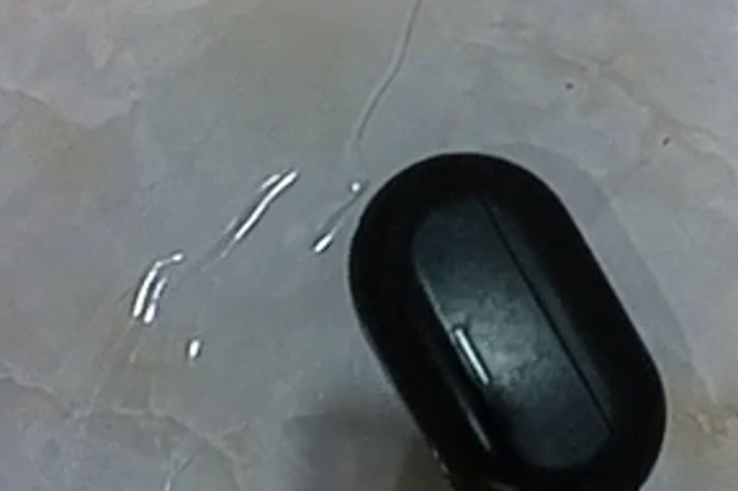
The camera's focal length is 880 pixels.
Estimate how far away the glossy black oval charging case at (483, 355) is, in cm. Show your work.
True size ~ 3.8 cm
Edge pixels: (405, 400), (608, 284)
Apparent size = sqrt((608 - 405)**2 + (400 - 284)**2) = 234 px
Depth = focal length * true size / apparent size = 880 * 3.8 / 234 = 14.3 cm
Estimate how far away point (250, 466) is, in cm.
15.2
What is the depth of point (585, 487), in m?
0.134
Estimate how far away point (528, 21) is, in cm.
17.4
